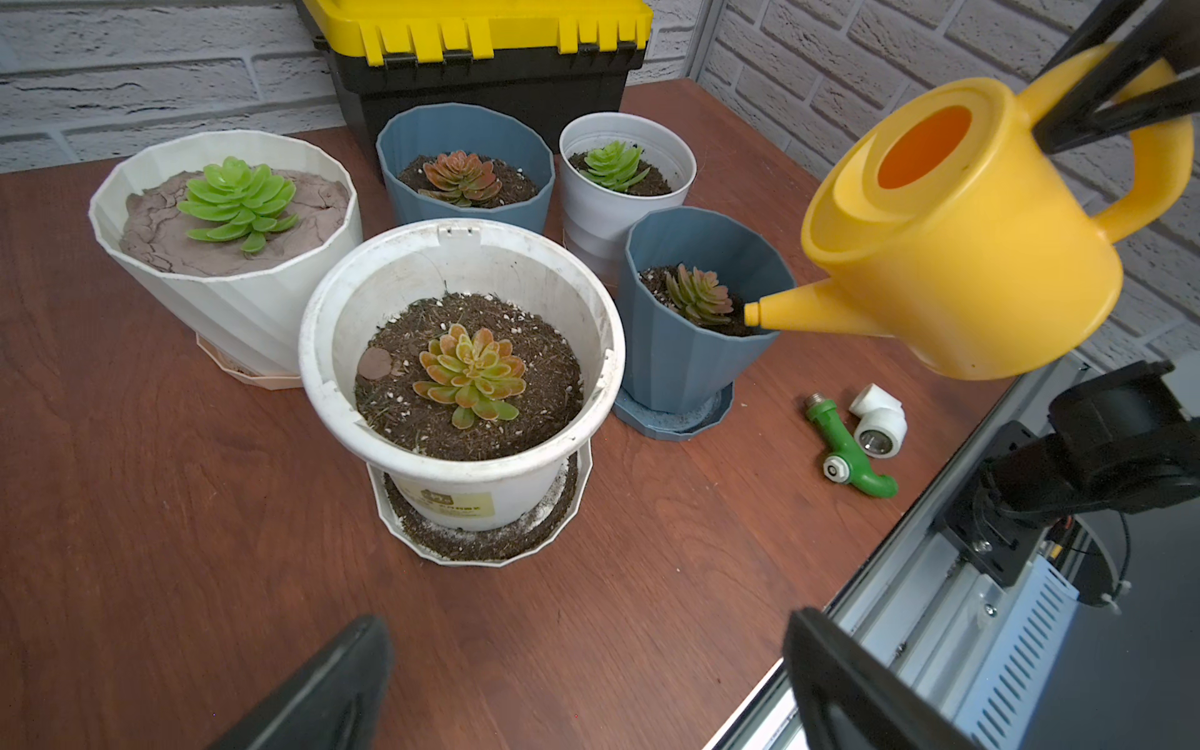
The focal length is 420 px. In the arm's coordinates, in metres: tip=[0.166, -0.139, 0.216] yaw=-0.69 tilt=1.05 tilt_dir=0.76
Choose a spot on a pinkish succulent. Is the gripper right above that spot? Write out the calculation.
Pinkish succulent: pixel (697, 295)
Where the gripper would land: (520, 659)
Error right in the image ≈ 0.120 m
Error up in the image ≈ 0.243 m
Image right, in the arm's axes = (cos(yaw), sin(yaw)) = (cos(-0.69), sin(-0.69)) = (0.771, -0.637)
Image up, in the arm's axes = (-sin(yaw), cos(yaw)) = (0.637, 0.771)
Move = error right × image right + error up × image up = 0.120 × (0.771, -0.637) + 0.243 × (0.637, 0.771) = (0.247, 0.111) m
Goal = tip + move = (0.166, -0.139) + (0.247, 0.111) = (0.413, -0.028) m
Length of the move = √(0.247² + 0.111²) = 0.271 m
Lined up (within 0.02 m)? 0.271 ≥ 0.02, so no
